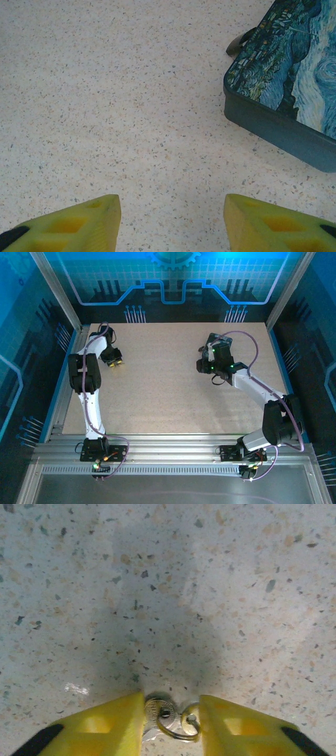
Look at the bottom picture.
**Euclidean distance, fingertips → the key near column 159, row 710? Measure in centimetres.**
0.8 centimetres

